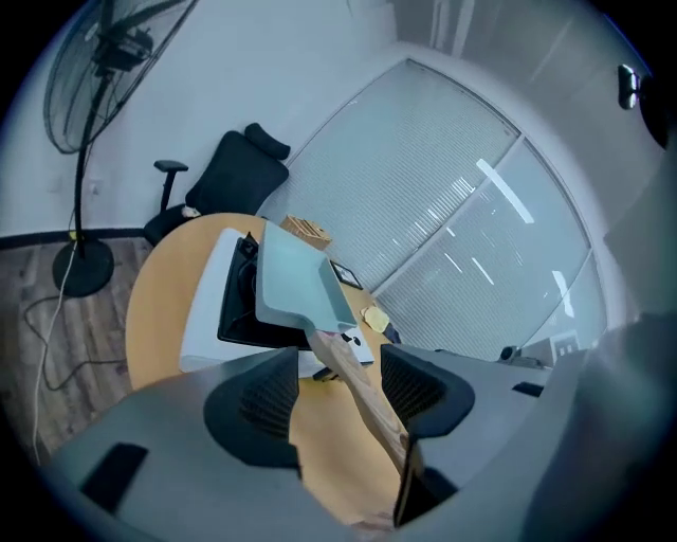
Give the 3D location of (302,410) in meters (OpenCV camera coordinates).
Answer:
(-0.059, 0.220, 0.199)

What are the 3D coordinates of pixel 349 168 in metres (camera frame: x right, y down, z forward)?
(0.064, -0.639, 0.917)

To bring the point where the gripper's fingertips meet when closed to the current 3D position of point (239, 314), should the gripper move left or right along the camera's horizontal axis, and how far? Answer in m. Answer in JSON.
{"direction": "left", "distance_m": 0.130}

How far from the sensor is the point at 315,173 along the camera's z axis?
3.227 ft

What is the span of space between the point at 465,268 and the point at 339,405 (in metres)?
0.943

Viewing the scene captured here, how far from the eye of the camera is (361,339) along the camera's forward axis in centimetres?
33.1

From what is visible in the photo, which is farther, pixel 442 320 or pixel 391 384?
pixel 442 320

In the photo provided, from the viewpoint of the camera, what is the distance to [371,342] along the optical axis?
0.528m

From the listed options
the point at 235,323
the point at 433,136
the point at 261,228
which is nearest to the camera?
the point at 235,323

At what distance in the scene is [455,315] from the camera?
81.9 cm

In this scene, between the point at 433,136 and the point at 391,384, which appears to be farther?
the point at 433,136

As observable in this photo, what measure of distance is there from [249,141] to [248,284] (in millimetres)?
1121

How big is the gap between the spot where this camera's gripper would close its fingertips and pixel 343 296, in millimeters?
178

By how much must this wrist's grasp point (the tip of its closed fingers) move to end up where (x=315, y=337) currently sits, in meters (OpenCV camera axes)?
(-0.033, 0.019, 0.052)

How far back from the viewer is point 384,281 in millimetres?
935

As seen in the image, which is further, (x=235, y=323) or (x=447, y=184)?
(x=447, y=184)

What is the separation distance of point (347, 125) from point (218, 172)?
0.901 metres

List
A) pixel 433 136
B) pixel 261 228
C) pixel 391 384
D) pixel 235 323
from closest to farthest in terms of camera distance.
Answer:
pixel 391 384, pixel 235 323, pixel 261 228, pixel 433 136

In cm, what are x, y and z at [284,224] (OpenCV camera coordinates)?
(-21.9, -17.6, 60.0)

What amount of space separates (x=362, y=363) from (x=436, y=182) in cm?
100.0

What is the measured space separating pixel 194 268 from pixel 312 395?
0.311m

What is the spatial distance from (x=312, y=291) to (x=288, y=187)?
1.041m

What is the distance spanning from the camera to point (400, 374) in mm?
67

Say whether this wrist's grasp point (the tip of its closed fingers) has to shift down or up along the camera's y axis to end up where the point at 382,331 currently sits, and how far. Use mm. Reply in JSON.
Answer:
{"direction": "down", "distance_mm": 209}

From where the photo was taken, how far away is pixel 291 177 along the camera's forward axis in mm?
1038

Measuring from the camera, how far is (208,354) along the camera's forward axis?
0.380 feet

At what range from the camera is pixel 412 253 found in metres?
0.873
